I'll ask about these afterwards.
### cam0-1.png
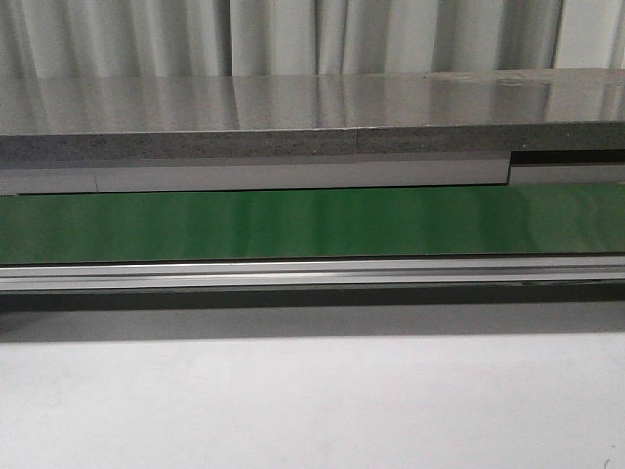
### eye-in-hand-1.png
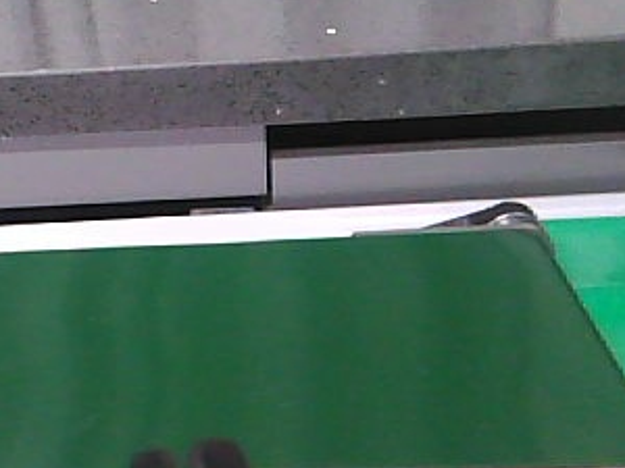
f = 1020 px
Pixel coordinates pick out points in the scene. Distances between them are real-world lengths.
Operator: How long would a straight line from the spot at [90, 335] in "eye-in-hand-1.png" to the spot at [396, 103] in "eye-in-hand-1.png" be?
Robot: Approximately 27.9 cm.
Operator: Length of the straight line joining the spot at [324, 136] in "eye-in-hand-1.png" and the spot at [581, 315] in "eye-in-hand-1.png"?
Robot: My estimate is 27.3 cm.
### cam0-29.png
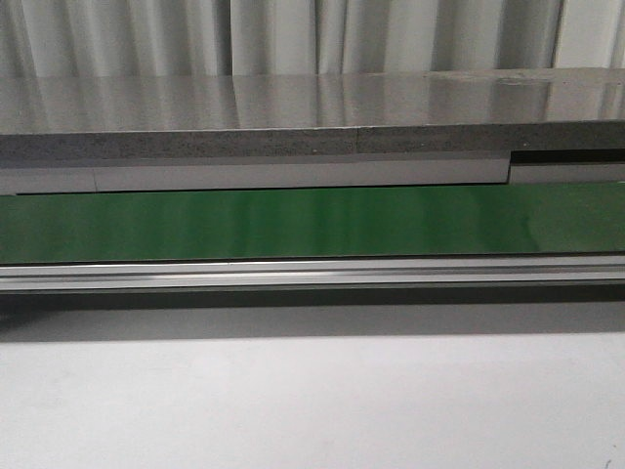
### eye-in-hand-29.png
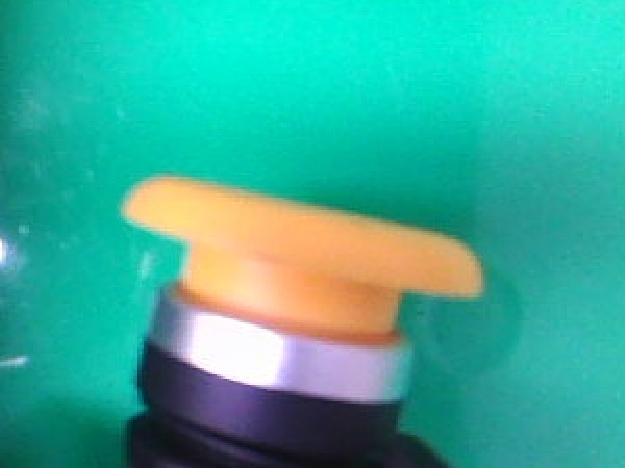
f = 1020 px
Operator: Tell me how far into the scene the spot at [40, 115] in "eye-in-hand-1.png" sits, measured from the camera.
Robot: 56.9 cm from the camera.
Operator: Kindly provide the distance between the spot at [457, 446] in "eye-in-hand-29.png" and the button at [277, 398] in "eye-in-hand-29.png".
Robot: Roughly 6.9 cm.
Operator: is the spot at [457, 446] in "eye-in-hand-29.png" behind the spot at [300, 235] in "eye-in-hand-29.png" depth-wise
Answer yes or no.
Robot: yes
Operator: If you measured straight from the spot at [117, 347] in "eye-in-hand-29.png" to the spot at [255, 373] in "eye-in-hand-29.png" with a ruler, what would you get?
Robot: Roughly 5.6 cm.
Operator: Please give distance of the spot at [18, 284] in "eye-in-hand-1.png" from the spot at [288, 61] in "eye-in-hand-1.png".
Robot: I'd say 23.4 cm.
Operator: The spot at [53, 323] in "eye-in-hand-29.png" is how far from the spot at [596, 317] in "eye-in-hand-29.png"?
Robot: My estimate is 8.5 cm.
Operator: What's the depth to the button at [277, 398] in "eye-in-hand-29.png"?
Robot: The button at [277, 398] in "eye-in-hand-29.png" sits about 10.2 cm away.
